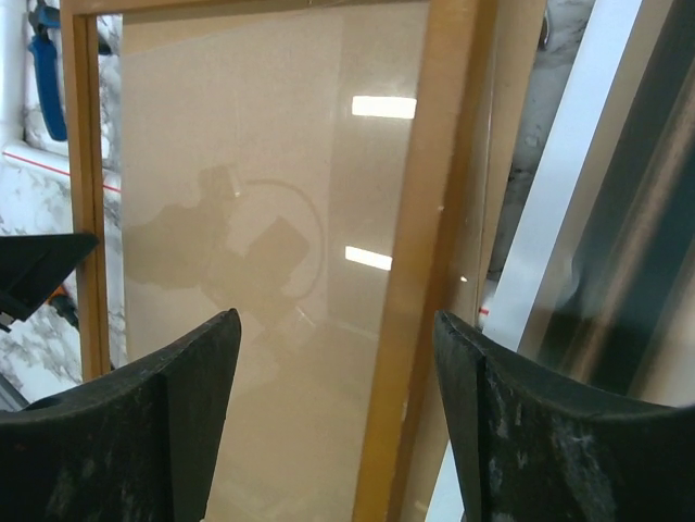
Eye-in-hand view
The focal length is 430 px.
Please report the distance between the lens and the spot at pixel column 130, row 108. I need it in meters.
about 0.319 m
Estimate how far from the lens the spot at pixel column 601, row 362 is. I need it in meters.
about 0.164 m
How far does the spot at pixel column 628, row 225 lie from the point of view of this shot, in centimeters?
about 15.9 cm
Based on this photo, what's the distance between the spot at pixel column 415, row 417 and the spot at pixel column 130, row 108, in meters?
about 0.298 m
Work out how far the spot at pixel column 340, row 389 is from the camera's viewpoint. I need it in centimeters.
about 24.2 cm
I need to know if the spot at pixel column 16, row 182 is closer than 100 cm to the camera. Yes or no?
yes
